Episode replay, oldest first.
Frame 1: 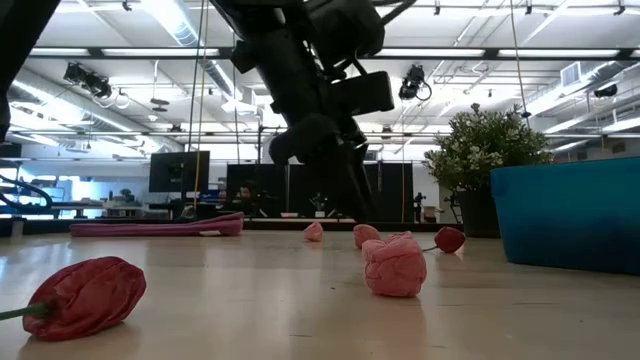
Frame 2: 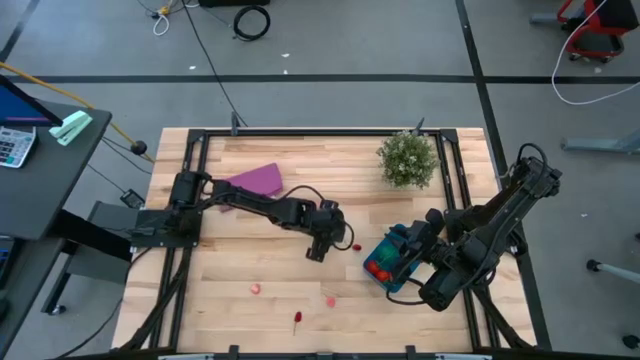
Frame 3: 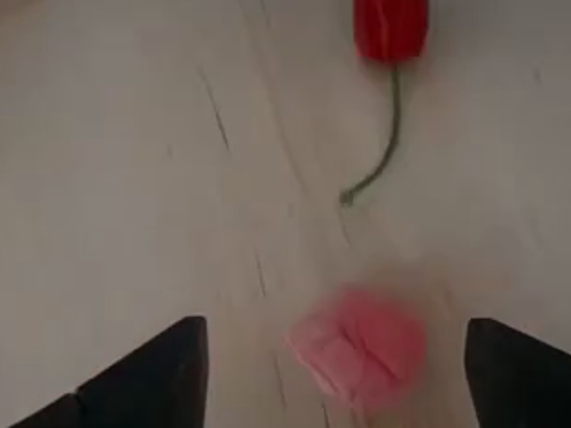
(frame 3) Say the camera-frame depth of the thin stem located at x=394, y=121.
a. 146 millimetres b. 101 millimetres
a
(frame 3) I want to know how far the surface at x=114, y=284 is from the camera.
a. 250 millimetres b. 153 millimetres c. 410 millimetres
b
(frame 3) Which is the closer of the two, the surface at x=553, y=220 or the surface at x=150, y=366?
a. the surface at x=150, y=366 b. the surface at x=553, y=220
a
